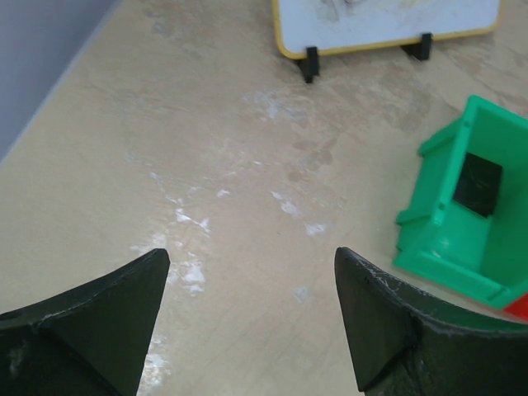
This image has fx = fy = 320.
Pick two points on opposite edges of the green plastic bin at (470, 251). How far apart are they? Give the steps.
True size ≈ 17.3 cm
Opposite edges: (460, 117), (460, 292)
Size in the image = 292 - 117 = 175 px
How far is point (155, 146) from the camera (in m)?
0.35
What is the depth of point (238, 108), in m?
0.37
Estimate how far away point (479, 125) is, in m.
0.33
